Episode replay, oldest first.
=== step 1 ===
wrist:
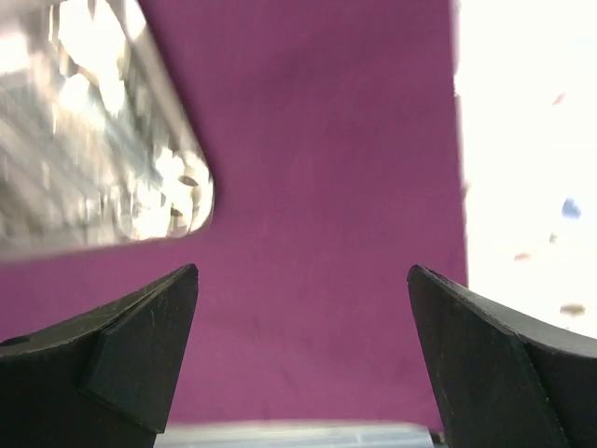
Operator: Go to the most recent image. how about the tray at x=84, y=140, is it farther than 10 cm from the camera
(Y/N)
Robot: Y.
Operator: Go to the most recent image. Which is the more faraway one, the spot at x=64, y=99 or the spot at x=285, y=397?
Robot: spot at x=285, y=397
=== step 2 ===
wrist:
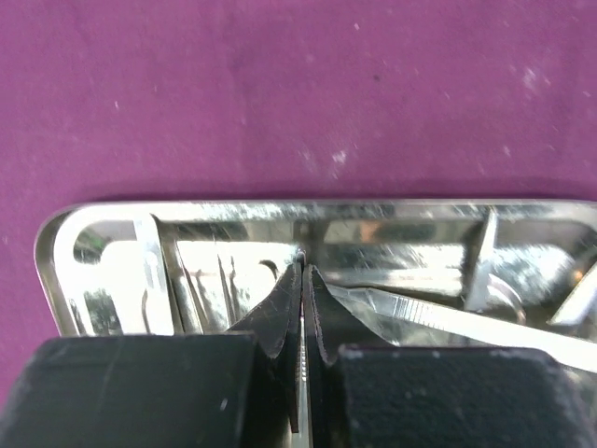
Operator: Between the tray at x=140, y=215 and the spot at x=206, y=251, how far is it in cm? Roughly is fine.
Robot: 3
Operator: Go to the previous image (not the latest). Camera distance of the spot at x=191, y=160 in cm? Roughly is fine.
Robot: 23
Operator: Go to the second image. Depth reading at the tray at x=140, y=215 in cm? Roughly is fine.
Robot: 15
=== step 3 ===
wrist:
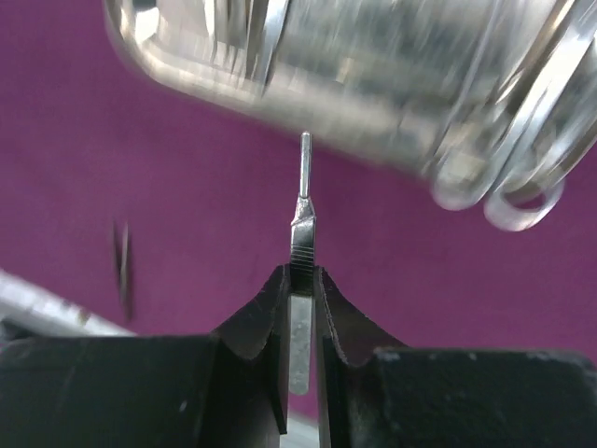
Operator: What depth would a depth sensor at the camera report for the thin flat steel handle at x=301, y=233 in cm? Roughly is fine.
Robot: 14
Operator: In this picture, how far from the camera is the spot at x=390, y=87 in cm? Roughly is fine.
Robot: 18
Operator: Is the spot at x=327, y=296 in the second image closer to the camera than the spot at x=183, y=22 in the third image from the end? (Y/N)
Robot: Y.
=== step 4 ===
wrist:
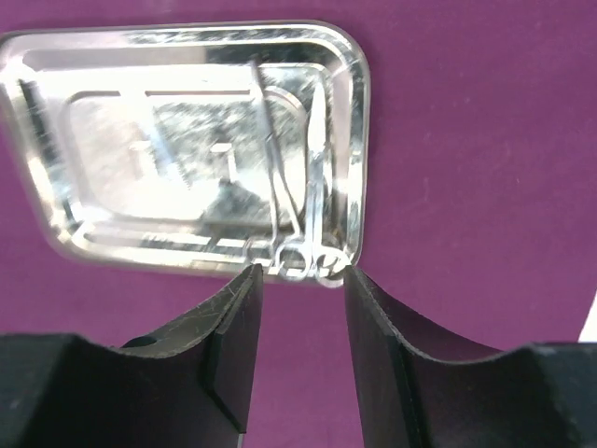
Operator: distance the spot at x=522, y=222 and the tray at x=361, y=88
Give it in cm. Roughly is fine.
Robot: 13
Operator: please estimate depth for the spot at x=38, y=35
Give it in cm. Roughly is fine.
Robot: 23
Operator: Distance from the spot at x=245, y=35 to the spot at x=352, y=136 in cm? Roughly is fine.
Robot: 8
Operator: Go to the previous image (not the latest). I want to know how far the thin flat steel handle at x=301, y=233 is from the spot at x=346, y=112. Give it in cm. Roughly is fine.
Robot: 8
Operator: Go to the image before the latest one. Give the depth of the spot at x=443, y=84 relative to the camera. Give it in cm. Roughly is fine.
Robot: 17
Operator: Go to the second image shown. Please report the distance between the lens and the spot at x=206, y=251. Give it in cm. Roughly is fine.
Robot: 16
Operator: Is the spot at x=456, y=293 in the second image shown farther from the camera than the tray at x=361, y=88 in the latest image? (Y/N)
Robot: N.
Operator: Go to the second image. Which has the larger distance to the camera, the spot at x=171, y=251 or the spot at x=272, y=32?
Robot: spot at x=171, y=251
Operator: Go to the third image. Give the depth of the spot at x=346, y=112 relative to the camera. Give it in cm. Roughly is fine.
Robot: 19
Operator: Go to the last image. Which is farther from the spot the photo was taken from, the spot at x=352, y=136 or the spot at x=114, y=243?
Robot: spot at x=114, y=243
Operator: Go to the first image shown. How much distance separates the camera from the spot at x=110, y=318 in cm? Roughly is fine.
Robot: 9
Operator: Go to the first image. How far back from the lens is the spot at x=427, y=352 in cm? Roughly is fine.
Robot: 13
